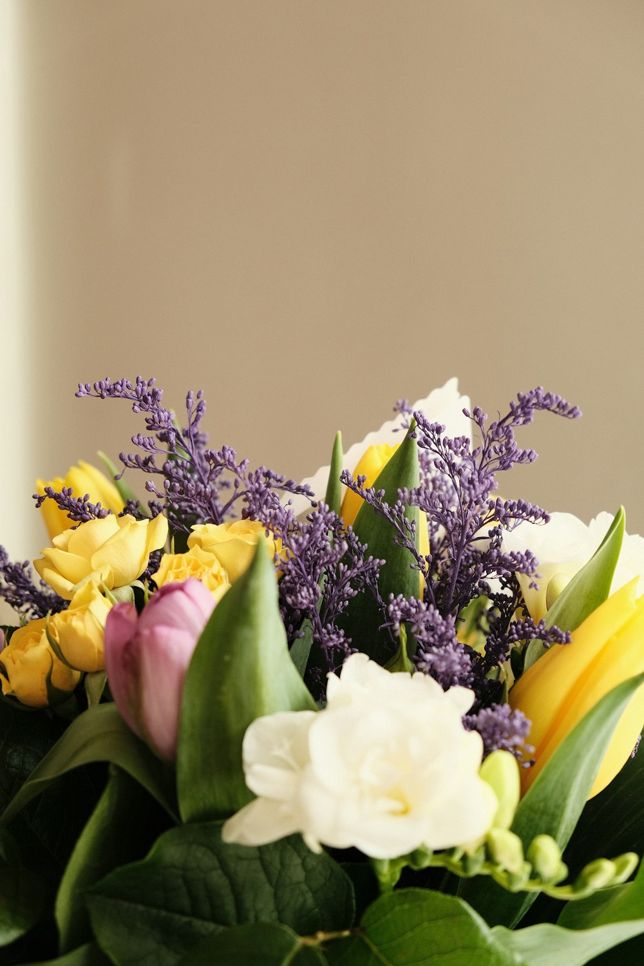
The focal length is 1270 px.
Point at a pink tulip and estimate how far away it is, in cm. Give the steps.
Position in the image: (156, 659)
Opposite edges: (140, 736), (169, 583)
Size in the image = sqrt((169 - 140)**2 + (736 - 583)**2) = 156 px
True size ~ 4.6 cm
Depth = focal length * true size / size in the image = 1270 * 4.6 / 156 = 37.4 cm
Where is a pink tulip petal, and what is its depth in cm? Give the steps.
Position in the image: (163, 684)
Opposite edges: (160, 755), (165, 627)
Size in the image = sqrt((165 - 160)**2 + (755 - 627)**2) = 128 px
True size ~ 3.8 cm
Depth = focal length * true size / size in the image = 1270 * 3.8 / 128 = 37.7 cm
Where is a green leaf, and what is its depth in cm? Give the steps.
Position in the image: (233, 691)
Opposite edges: (198, 819), (262, 543)
Size in the image = sqrt((262 - 198)**2 + (819 - 543)**2) = 283 px
True size ~ 8.3 cm
Depth = focal length * true size / size in the image = 1270 * 8.3 / 283 = 37.2 cm
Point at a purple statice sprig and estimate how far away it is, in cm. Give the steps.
Position in the image: (192, 461)
Opposite edges: (80, 384), (262, 517)
Size in the image = sqrt((262 - 80)**2 + (517 - 384)**2) = 225 px
True size ~ 9.0 cm
Depth = focal length * true size / size in the image = 1270 * 9.0 / 225 = 50.8 cm
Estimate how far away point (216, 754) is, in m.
0.376
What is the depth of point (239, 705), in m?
0.370
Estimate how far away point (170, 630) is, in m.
0.374
